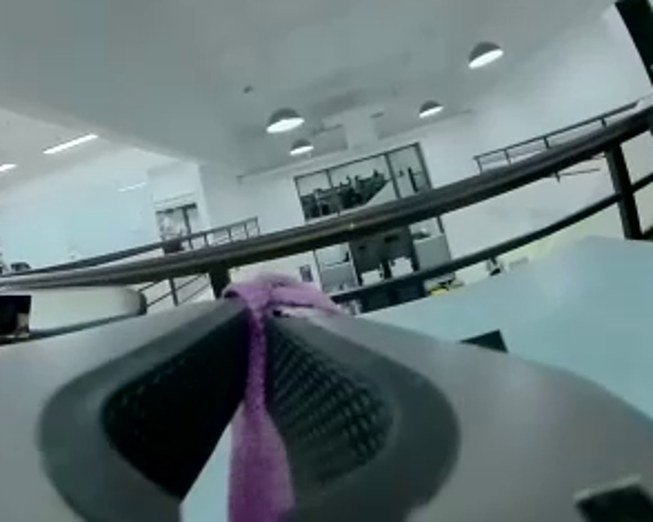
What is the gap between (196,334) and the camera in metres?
0.089

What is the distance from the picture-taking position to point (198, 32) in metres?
2.965

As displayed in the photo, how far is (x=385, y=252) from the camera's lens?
8.282 meters

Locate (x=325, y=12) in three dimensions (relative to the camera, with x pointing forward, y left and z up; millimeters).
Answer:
(3352, -111, 2969)

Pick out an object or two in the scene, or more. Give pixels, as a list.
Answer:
- purple cloth [252,460]

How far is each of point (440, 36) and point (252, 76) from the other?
3.113 m

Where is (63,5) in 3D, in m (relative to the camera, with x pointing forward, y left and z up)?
(1.691, 2.224, 2.019)

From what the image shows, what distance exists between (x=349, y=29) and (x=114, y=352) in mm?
4911

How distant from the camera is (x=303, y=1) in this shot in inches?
119.84

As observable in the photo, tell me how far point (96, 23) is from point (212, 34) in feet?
4.550

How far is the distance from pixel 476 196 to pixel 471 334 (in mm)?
483

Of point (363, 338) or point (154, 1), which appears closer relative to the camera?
point (363, 338)

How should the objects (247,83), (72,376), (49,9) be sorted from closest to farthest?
(72,376) < (49,9) < (247,83)

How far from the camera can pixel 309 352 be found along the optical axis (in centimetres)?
9.5

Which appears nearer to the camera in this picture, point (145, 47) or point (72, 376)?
point (72, 376)

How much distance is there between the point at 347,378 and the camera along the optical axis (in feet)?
0.277

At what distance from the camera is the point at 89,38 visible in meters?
2.104

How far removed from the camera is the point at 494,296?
0.854 meters
